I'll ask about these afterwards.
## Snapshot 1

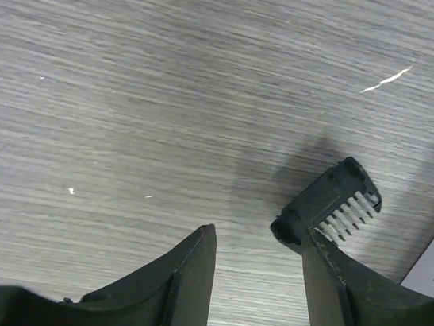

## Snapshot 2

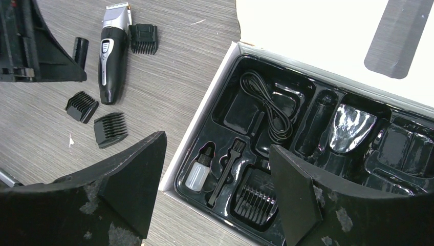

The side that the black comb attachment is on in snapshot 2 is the left.
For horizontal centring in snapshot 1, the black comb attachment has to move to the left.
